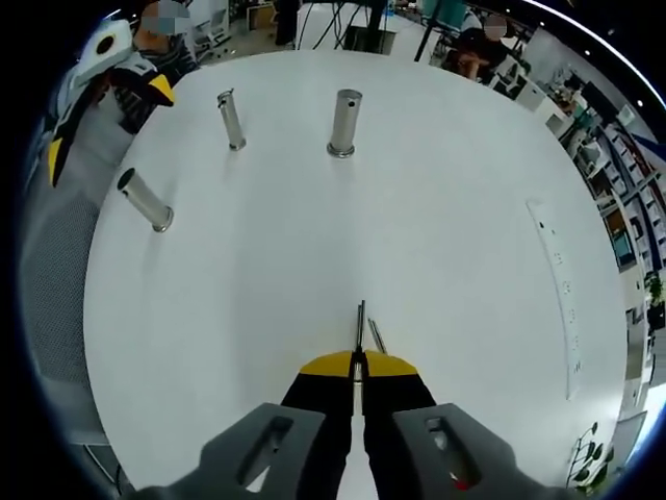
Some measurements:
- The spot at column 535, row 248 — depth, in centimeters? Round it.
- Approx. 20 cm.
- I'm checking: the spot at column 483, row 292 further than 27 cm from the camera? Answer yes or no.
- No.
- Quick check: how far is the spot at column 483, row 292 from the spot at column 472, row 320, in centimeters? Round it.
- Approx. 3 cm.
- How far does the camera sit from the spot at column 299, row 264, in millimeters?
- Approx. 153 mm.
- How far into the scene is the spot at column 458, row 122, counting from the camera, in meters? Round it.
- Approx. 0.27 m.
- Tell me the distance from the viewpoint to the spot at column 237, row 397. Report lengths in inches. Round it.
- Approx. 4 in.
